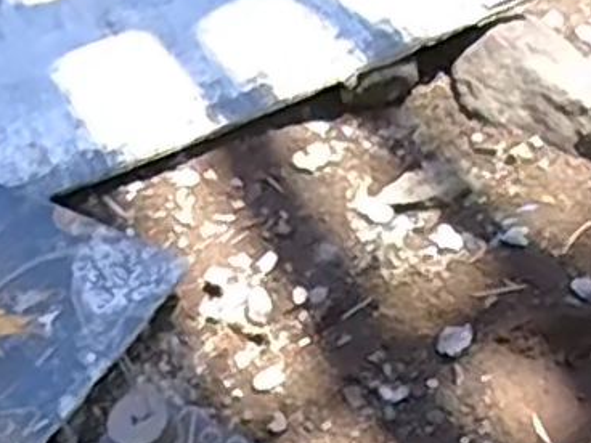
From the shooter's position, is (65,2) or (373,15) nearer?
(373,15)

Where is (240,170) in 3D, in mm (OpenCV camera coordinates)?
(-61, -56, 1092)

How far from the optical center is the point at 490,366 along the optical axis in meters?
0.902

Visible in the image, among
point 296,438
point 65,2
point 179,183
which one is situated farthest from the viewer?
point 65,2

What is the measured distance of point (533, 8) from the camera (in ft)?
4.112

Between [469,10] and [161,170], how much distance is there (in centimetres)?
39.7

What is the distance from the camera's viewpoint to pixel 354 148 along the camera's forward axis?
1110 millimetres

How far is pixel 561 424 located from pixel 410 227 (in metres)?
0.258

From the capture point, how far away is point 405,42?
3.697ft

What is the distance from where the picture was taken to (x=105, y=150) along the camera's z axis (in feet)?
3.653

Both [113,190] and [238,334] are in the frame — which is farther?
[113,190]

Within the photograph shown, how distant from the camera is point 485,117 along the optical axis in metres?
1.086

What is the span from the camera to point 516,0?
113.3 cm

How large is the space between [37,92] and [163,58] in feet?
0.511

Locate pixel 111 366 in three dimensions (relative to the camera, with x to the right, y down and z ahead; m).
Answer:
(-0.173, 0.138, 0.928)

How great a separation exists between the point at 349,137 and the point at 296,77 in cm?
9.0

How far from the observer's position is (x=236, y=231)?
3.448ft

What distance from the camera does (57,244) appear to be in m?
1.025

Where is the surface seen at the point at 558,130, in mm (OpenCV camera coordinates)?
(286, -99, 1057)

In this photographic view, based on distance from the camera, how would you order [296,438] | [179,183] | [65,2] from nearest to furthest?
[296,438] < [179,183] < [65,2]

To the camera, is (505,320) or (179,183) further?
(179,183)

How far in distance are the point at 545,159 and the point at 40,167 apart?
557 millimetres

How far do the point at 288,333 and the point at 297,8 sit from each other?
448 millimetres
